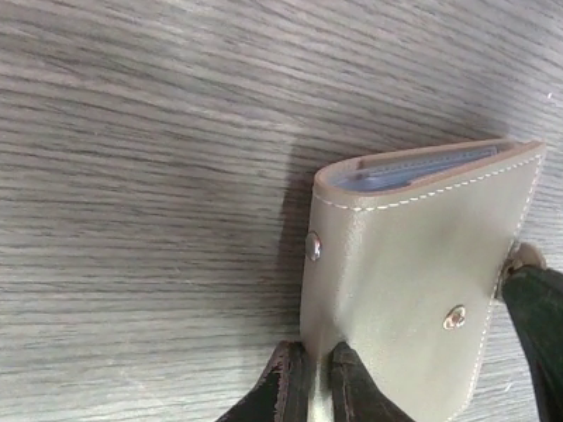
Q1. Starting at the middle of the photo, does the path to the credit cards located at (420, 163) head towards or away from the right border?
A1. Towards.

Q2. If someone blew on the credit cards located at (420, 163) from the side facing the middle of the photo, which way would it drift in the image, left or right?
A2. Right.

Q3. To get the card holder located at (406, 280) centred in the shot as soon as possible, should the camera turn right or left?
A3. Right.

